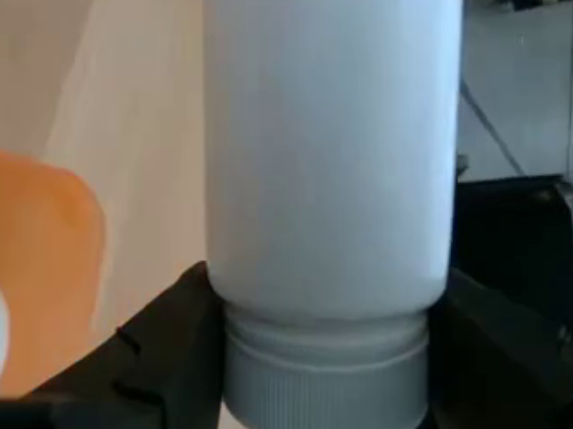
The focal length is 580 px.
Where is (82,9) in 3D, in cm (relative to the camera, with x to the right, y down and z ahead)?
(-8.8, -8.8, 23.9)

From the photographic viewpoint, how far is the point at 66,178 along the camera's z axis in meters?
0.235

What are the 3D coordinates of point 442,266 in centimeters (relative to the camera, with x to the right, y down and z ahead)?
(2.3, 0.8, 8.7)

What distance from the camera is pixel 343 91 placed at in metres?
0.073

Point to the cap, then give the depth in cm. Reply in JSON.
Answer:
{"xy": [323, 328], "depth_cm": 8.0}

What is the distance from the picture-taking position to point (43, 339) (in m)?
0.228

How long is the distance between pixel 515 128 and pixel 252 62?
371.5 cm

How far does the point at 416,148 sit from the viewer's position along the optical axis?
78 mm

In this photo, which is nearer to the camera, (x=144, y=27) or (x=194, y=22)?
(x=144, y=27)

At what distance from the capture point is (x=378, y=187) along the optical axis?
0.076m

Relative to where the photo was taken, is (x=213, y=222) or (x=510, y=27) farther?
(x=510, y=27)

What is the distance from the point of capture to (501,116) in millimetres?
3298

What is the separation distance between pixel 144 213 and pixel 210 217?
7.51 inches

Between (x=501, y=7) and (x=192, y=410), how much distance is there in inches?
145.67

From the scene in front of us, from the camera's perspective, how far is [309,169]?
0.076 metres

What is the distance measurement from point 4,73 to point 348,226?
187 mm

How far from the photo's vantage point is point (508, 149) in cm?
340.8

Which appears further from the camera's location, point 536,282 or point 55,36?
point 536,282
